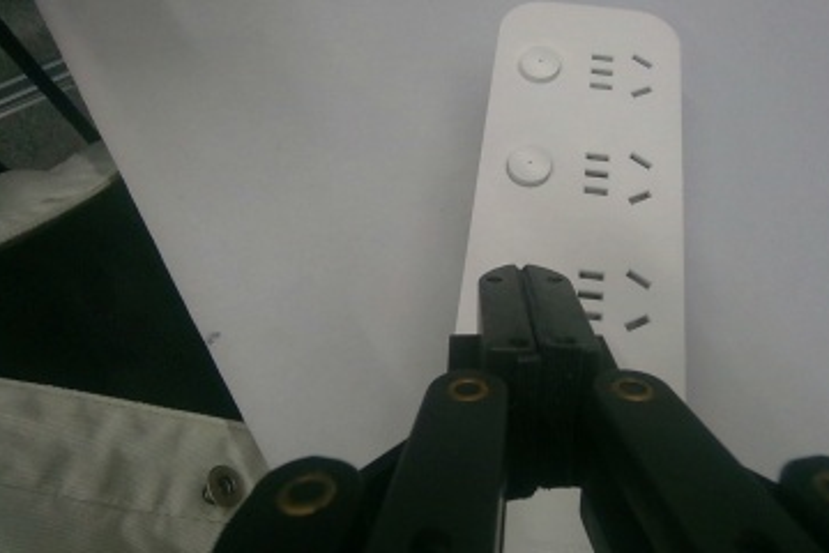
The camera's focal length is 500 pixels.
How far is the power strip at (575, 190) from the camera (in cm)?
16.3
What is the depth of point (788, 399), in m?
0.173
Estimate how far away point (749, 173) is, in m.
0.203
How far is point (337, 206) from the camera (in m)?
0.197
